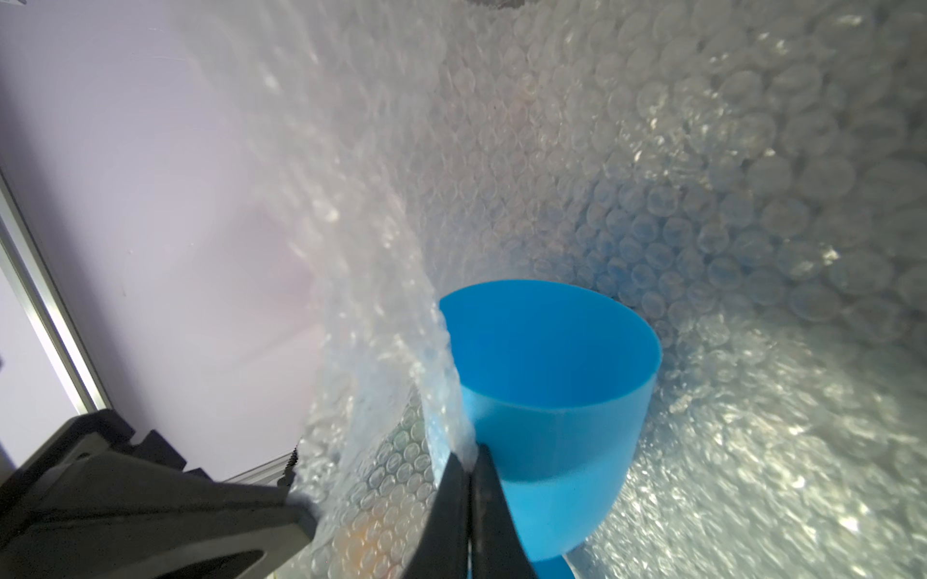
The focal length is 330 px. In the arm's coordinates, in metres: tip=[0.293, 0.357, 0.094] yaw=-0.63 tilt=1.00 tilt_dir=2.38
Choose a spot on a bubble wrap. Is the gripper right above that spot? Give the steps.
Bubble wrap: at (677, 155)
Where the gripper would land: (632, 373)
Gap right in the image ≈ 0.000 m
Gap up in the image ≈ 0.081 m
Image right, in the arm's axes = (cos(yaw), sin(yaw)) = (cos(-0.63), sin(-0.63)) = (0.808, -0.589)
Image up, in the arm's axes = (-sin(yaw), cos(yaw)) = (0.589, 0.808)
Move = gap right × image right + gap up × image up = 0.000 × (0.808, -0.589) + 0.081 × (0.589, 0.808) = (0.048, 0.065) m
New position = tip + move = (0.293, 0.357) + (0.048, 0.065) = (0.341, 0.422) m
Distance to move = √(0.048² + 0.065²) = 0.081 m
Lined up (within 0.02 m)? 0.081 ≥ 0.02, so no
